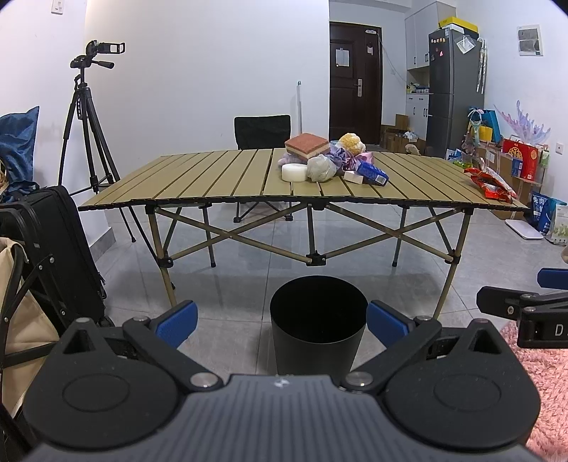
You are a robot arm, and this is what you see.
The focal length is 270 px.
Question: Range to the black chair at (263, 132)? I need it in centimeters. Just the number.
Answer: 161.1

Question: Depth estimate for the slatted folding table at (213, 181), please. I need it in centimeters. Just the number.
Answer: 61.0

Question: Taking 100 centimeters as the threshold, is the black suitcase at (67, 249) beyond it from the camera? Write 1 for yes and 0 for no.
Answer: 0

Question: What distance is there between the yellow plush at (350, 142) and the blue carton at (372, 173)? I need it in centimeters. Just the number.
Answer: 12.0

